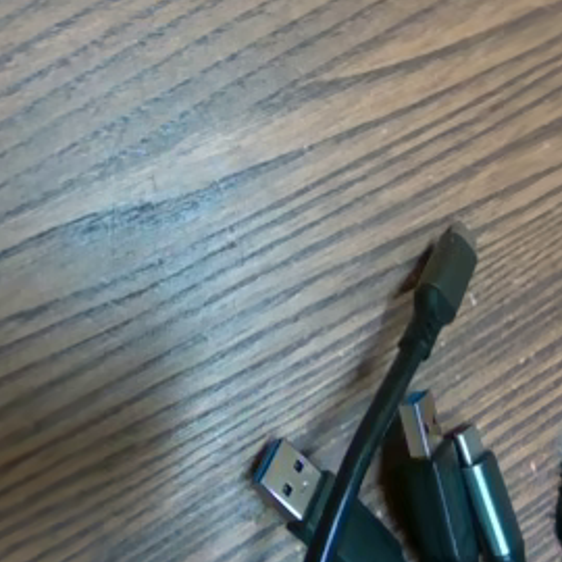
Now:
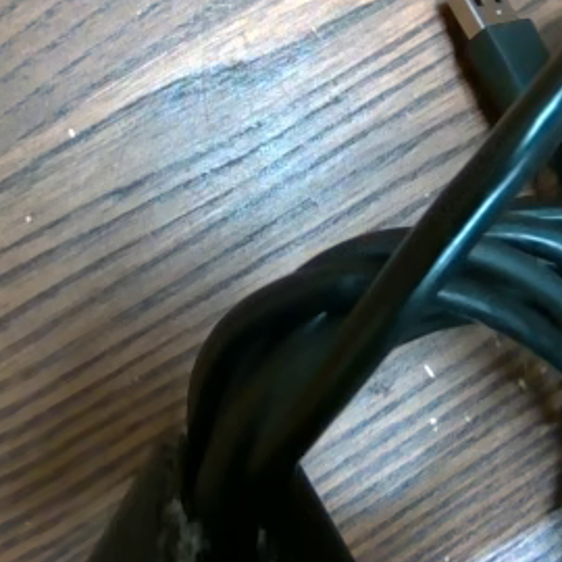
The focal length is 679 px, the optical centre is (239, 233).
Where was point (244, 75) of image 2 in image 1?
[151, 216]
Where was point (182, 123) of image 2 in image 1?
[89, 255]
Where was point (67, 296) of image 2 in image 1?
out of view
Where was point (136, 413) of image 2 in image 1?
[17, 533]
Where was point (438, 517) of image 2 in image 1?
out of view
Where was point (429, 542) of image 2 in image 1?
out of view
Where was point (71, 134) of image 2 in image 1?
out of view
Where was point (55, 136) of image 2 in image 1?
out of view
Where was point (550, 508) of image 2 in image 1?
out of view
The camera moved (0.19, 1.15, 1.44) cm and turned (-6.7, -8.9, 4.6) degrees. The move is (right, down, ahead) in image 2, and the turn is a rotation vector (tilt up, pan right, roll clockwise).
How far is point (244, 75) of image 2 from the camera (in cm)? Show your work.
In image 1: (151, 216)
Lens distortion: small
Corrected for the turn = (151, 216) rotated by (6.7, 8.9, -4.6) degrees = (252, 139)
Parallax in y = 139 - 75 = 64 px
Pixels from centre = 139 - 233 = -94 px
Depth = (focal length * move down - pixels from centre * move ahead) / parallax = (679 * 1.15 - (-94) * 1.44) / 64 = (780.85 - (-135.36)) / 64 = 916.21 / 64 = 14.3 cm
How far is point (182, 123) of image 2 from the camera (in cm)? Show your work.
In image 1: (89, 255)
Lens distortion: small
Corrected for the turn = (89, 255) rotated by (6.7, 8.9, -4.6) degrees = (196, 183)
Parallax in y = 183 - 123 = 60 px
Pixels from centre = 183 - 233 = -50 px
Depth = (focal length * move down - pixels from centre * move ahead) / parallax = (679 * 1.15 - (-50) * 1.44) / 60 = (780.85 - (-72)) / 60 = 852.85 / 60 = 14.2 cm
